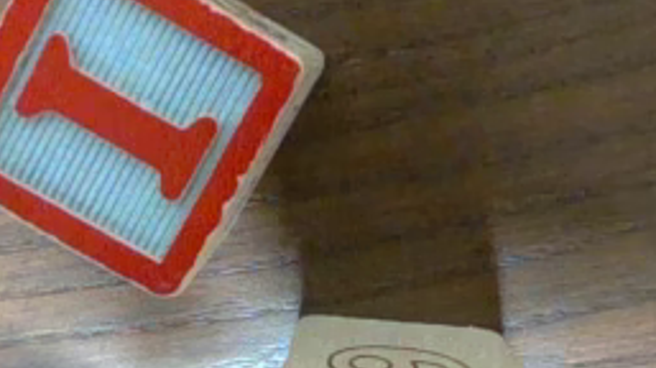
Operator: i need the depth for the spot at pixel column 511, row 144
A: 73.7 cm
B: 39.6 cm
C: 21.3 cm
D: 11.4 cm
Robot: D: 11.4 cm
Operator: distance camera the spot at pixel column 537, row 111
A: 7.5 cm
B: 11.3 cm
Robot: B: 11.3 cm
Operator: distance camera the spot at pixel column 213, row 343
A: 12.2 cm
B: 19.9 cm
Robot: A: 12.2 cm
